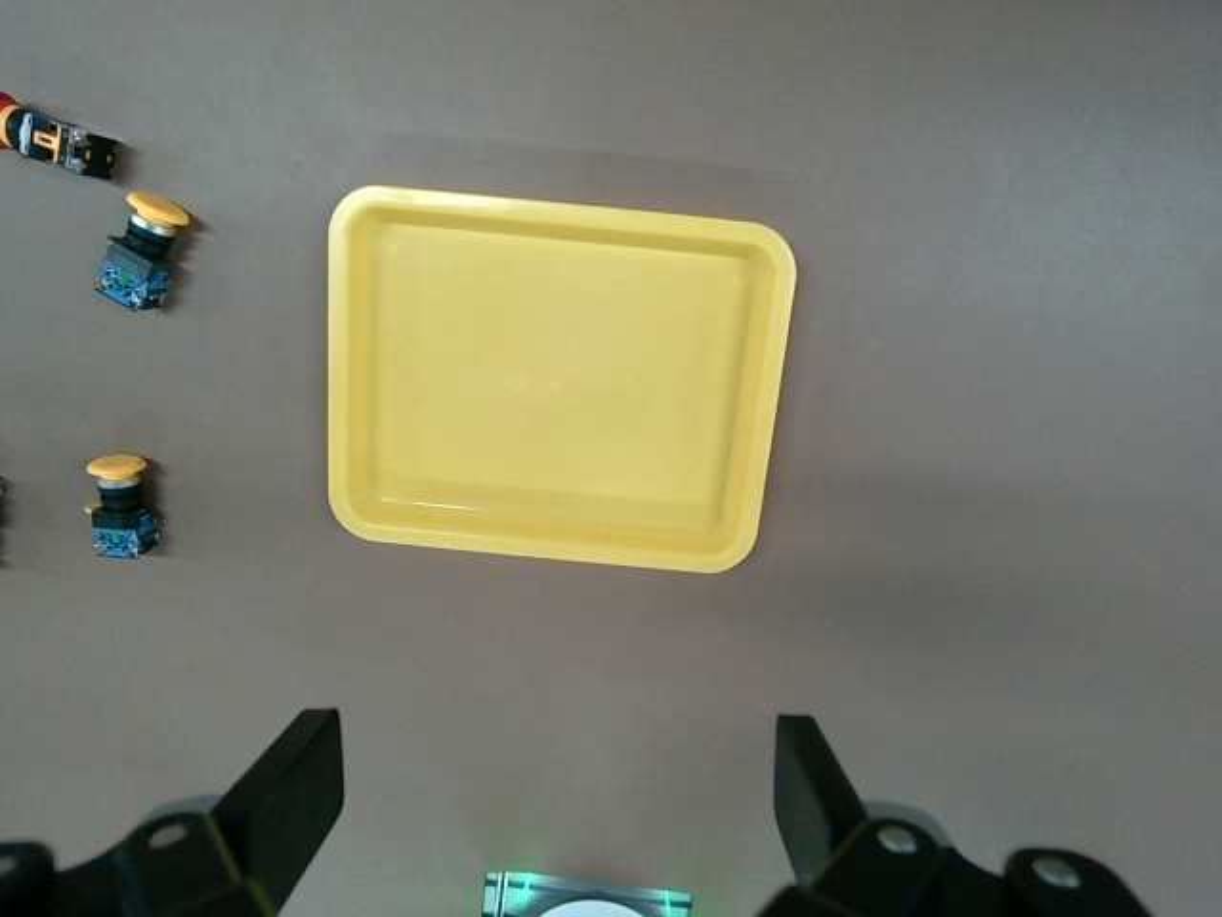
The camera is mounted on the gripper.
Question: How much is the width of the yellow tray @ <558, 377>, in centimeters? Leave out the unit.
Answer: 33.4

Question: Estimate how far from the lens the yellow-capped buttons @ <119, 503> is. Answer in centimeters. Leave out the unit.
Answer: 57.5

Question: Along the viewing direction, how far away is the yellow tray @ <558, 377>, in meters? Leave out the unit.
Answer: 0.572

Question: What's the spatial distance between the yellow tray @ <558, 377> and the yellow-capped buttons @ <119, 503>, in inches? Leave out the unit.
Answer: 14.1

